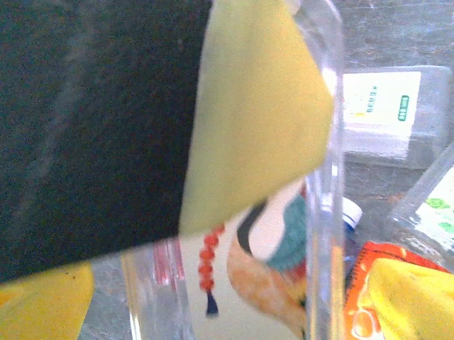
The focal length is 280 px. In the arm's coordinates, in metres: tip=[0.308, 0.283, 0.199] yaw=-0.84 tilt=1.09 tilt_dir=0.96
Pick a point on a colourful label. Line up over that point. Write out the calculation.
Colourful label: at (435, 212)
Spot straight below the gripper: (314, 318)
Offset right in the image ≈ 0.098 m
Offset up in the image ≈ 0.054 m
Image right, in the arm's axes = (cos(yaw), sin(yaw)) = (cos(-0.84), sin(-0.84)) = (0.667, -0.745)
Image up, in the arm's axes = (-sin(yaw), cos(yaw)) = (0.745, 0.667)
Move = offset right × image right + offset up × image up = 0.098 × (0.667, -0.745) + 0.054 × (0.745, 0.667) = (0.106, -0.037) m
Goal = tip + move = (0.308, 0.283) + (0.106, -0.037) = (0.414, 0.246) m
Distance to move = √(0.106² + (-0.037)²) = 0.112 m
Lined up before moving (within 0.02 m)? 0.112 ≥ 0.02, so no
